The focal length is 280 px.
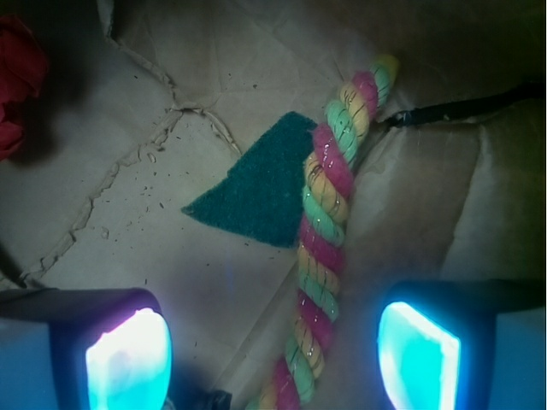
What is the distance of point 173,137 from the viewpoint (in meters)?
0.13

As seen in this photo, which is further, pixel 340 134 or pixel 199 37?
pixel 199 37

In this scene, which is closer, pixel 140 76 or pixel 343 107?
pixel 343 107

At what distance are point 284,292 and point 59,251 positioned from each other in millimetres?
100

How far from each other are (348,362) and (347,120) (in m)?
0.09

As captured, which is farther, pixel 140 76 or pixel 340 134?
pixel 140 76

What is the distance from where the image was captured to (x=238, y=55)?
132 mm

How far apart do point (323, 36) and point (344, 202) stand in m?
0.09

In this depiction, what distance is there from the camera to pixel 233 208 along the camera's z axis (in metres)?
0.10

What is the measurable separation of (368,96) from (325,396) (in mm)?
113

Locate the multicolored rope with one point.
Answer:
(330, 231)

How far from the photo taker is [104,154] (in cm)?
12.0

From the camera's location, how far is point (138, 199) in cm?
12.3

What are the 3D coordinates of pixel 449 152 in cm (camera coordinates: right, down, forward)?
(7.6, -2.3, 11.0)

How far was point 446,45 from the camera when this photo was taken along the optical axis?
95mm

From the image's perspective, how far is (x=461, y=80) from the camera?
9.9cm

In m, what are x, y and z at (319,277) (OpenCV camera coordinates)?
(0.022, 0.025, 0.105)

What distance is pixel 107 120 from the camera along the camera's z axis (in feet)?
0.39
